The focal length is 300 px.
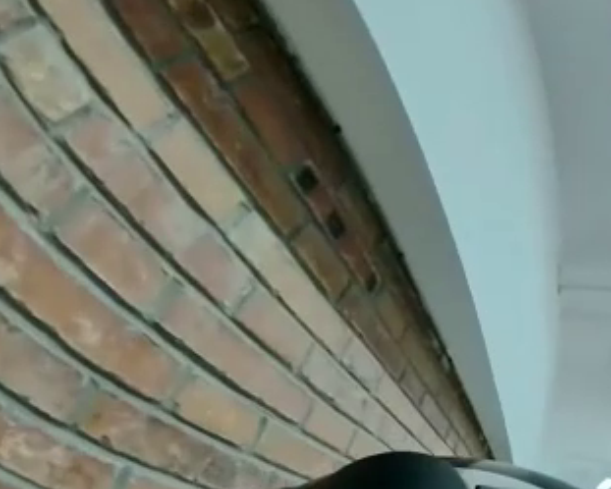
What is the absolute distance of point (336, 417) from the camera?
1.281 ft

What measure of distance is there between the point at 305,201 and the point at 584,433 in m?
3.45

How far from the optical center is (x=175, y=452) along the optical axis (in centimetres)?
25.0

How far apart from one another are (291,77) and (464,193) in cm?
28.3

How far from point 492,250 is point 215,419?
514mm

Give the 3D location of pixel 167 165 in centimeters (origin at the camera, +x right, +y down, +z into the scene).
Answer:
(-13.4, -8.1, 30.5)

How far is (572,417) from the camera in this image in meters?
1.80

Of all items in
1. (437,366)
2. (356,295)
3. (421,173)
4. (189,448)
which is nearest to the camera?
(189,448)

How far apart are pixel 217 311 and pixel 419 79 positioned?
1.126 ft

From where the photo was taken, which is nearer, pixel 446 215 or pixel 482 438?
pixel 446 215

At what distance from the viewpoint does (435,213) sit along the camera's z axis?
0.39 m

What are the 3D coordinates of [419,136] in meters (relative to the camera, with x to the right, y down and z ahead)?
(0.122, -0.129, 0.334)

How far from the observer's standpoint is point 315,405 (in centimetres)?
36.9

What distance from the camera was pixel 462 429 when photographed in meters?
0.70

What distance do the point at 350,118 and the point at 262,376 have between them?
1.075 feet

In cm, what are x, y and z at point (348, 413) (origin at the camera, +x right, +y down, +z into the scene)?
(5.8, 25.9, 40.8)

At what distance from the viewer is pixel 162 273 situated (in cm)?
28.6

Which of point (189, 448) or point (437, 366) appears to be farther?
point (437, 366)

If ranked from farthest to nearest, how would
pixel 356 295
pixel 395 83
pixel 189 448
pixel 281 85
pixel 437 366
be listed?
pixel 437 366, pixel 356 295, pixel 281 85, pixel 395 83, pixel 189 448

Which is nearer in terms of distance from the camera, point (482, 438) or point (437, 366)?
point (437, 366)

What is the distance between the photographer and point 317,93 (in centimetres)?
39.0

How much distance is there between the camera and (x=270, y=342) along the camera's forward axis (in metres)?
0.35

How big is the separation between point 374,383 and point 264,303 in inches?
9.90
